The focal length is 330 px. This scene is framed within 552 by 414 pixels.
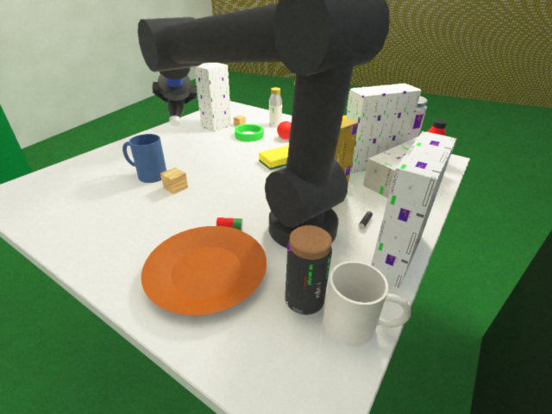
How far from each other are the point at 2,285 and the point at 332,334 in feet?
5.080

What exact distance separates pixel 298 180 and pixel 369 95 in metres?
0.339

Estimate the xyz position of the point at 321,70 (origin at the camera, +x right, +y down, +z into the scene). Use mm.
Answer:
(58, -175, 416)

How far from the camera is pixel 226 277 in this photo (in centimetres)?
54.3

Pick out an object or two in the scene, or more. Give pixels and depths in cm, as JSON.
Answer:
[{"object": "plate", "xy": [203, 270], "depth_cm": 55.5}, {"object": "mug", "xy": [357, 316], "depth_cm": 41.0}, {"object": "box", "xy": [410, 204], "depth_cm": 45.2}]

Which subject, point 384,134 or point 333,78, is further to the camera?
point 384,134

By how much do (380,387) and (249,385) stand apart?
2.732ft

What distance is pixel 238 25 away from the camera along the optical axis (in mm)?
508

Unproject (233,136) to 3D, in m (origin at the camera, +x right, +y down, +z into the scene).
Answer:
(-0.136, -0.224, 1.035)

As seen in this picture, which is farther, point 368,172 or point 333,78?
point 368,172

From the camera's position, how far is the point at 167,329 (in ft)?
1.528

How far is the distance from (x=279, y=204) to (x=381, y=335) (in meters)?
0.265

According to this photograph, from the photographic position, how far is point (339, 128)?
0.504 meters

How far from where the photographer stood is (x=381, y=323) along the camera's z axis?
452 mm

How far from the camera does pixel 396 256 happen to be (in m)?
0.507

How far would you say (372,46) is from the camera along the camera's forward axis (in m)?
0.431

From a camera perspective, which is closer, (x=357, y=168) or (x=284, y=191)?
(x=284, y=191)

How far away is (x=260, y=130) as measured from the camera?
3.338 ft
